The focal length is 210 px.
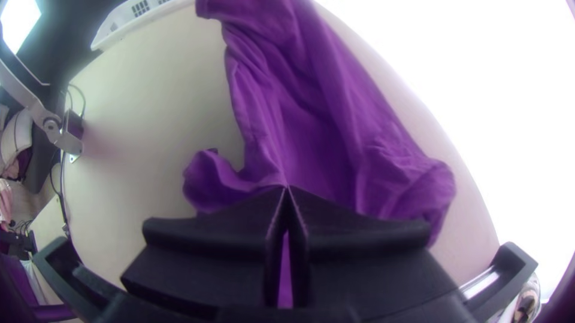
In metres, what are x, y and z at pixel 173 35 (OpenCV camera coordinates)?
(-0.270, -0.240, 0.387)

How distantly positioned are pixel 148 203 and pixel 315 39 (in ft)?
1.047

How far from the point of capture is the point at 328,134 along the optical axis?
252 millimetres

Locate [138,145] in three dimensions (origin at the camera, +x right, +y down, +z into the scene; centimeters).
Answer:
(-24.8, 1.4, 27.6)

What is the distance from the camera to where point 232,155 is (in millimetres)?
281

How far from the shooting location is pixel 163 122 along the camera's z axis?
295 millimetres

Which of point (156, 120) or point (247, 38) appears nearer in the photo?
point (247, 38)

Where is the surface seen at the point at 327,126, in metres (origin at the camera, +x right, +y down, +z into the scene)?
(0.049, -0.013, 0.254)

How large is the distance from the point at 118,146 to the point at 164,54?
8.61 inches

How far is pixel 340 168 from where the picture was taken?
24.3 centimetres

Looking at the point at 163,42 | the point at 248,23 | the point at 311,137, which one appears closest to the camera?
the point at 248,23

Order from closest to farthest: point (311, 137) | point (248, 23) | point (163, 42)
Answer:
point (248, 23) → point (311, 137) → point (163, 42)

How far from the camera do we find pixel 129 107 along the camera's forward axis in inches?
11.99

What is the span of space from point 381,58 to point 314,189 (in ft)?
1.040

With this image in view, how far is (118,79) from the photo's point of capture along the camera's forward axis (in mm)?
333

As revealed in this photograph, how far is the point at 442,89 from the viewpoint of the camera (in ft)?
1.199

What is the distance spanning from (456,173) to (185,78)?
1.742 feet

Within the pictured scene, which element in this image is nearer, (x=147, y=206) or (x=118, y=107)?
(x=147, y=206)

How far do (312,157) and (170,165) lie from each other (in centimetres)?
20.6

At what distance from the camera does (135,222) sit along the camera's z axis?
22.6 cm

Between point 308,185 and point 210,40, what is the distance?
348mm

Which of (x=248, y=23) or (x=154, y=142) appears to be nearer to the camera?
(x=248, y=23)

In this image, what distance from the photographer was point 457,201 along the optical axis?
26.2 cm
